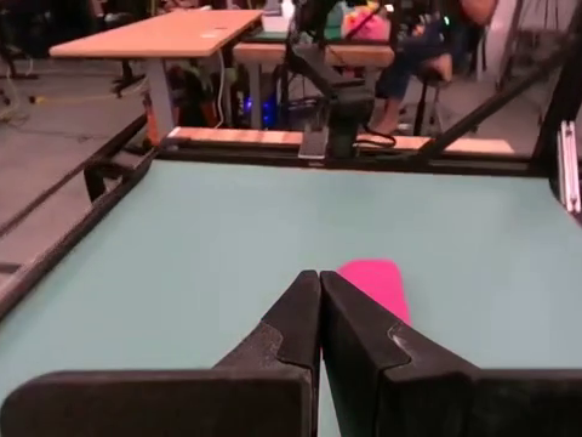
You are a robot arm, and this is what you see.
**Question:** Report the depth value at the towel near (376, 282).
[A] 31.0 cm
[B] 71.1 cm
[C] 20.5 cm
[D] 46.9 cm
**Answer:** [D]

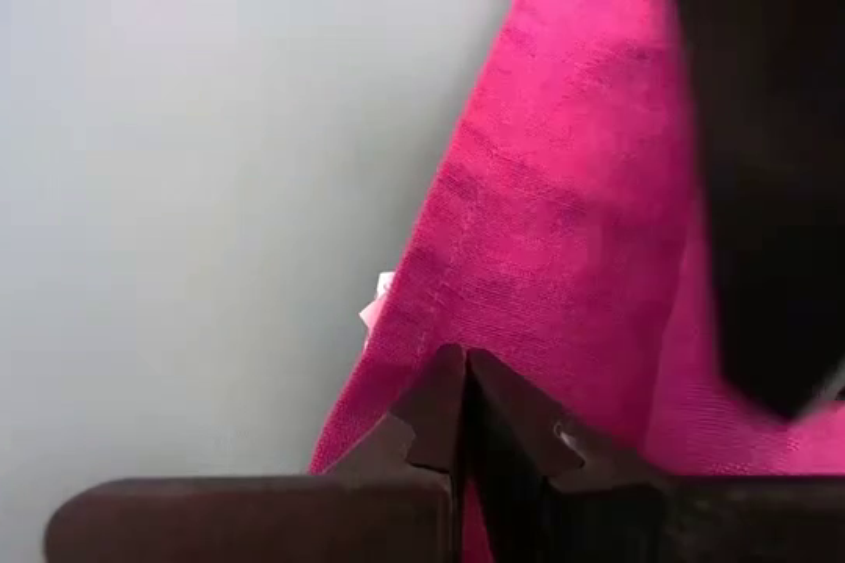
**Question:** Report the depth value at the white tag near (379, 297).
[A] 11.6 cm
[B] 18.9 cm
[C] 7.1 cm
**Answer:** [A]

